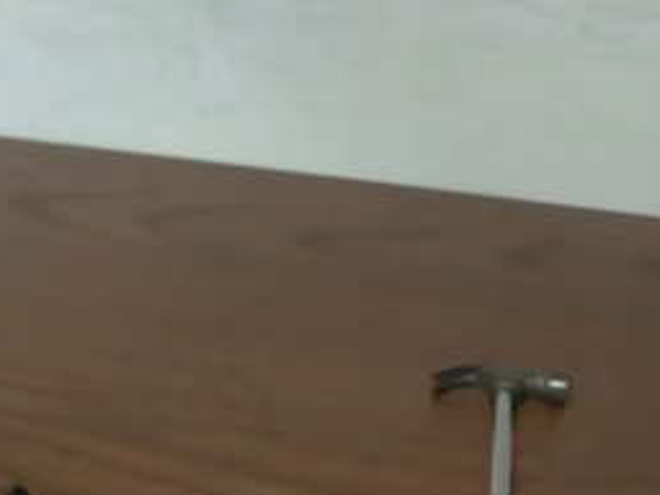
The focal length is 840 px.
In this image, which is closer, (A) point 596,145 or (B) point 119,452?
(B) point 119,452

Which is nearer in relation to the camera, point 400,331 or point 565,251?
point 400,331

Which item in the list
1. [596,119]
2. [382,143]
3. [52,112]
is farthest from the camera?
[52,112]

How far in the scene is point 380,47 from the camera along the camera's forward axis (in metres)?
0.580

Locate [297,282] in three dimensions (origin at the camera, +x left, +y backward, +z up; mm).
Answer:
(17, -498, -21)

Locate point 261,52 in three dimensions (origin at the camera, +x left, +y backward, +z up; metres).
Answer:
(0.045, -0.602, 0.135)

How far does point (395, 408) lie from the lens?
15.50 inches

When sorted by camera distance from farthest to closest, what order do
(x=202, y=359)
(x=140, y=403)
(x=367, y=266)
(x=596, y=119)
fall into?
(x=596, y=119)
(x=367, y=266)
(x=202, y=359)
(x=140, y=403)

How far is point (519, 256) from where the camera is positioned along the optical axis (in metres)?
0.534

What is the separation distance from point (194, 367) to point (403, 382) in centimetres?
10.4

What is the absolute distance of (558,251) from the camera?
539mm

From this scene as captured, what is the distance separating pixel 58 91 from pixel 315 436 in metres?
0.396

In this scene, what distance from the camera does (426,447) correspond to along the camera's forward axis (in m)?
0.369

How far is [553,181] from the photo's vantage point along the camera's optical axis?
59.2cm

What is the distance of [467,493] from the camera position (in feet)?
1.122

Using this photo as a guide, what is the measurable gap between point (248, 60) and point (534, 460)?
0.365m

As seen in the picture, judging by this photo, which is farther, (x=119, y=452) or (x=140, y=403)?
(x=140, y=403)

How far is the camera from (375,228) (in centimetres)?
56.3

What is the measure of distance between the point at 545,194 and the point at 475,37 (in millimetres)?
124

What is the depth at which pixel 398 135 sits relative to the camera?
0.606 metres

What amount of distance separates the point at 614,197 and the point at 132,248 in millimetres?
331

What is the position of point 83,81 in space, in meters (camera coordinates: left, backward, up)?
(0.177, -0.647, 0.121)

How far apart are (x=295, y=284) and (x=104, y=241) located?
0.129 metres
